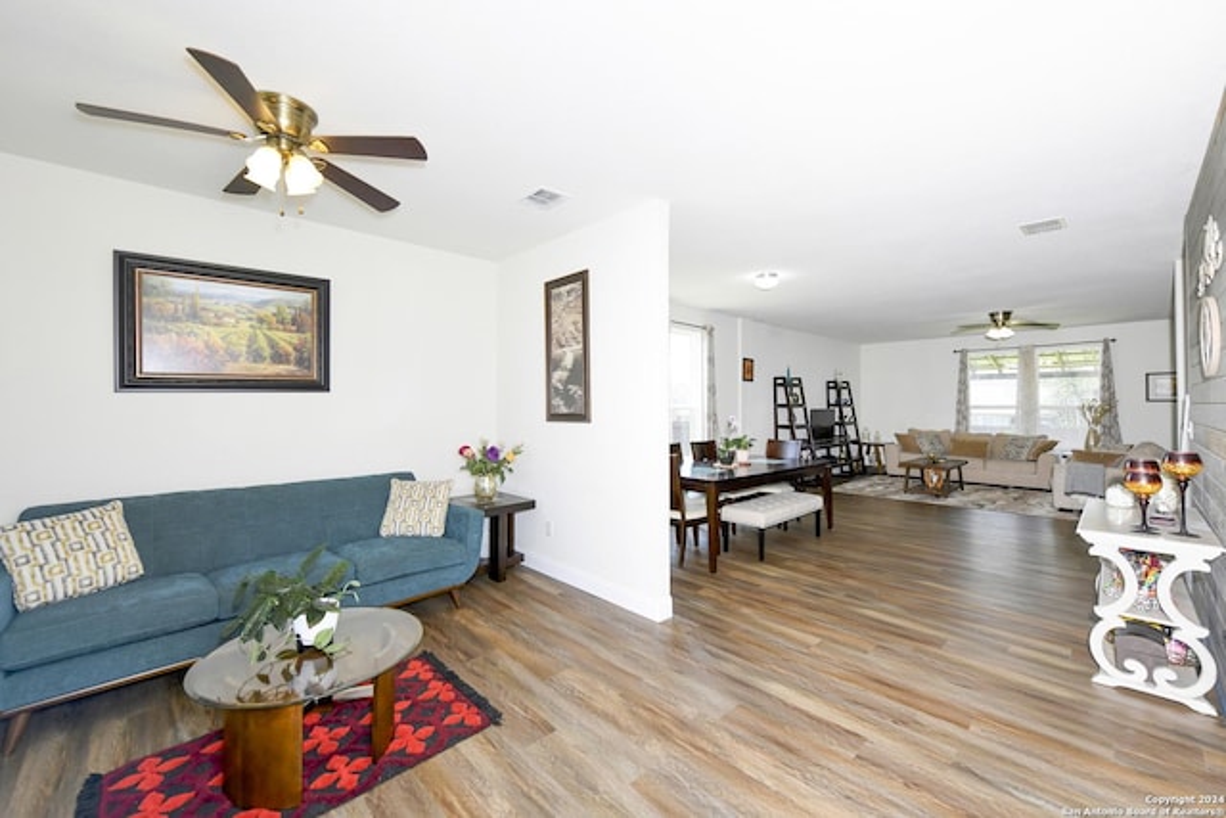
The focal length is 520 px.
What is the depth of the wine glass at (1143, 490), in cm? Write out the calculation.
Opposite edges: (1142, 458), (1142, 533)
Actual size ≈ 34.0 cm
Apparent size = 533 - 458 = 75 px
Depth = focal length × actual size / apparent size = 520 × 34.0 / 75 = 235.7 cm
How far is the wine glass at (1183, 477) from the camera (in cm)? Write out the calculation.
Opposite edges: (1182, 450), (1182, 535)
Actual size ≈ 38.0 cm
Apparent size = 535 - 450 = 85 px
Depth = focal length × actual size / apparent size = 520 × 38.0 / 85 = 232.5 cm
